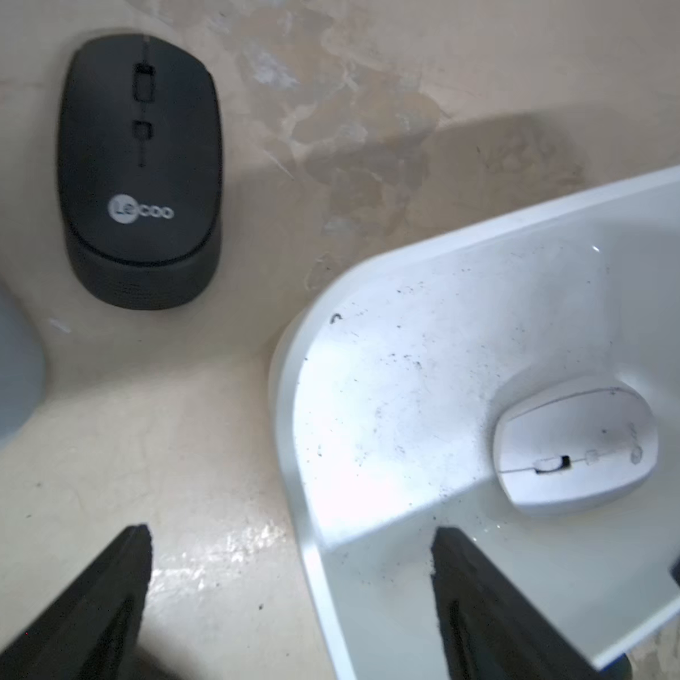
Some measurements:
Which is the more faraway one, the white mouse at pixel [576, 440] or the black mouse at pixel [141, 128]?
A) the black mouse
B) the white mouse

B

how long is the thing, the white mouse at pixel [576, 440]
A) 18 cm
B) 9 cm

B

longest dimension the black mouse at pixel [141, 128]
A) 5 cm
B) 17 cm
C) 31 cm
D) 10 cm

D

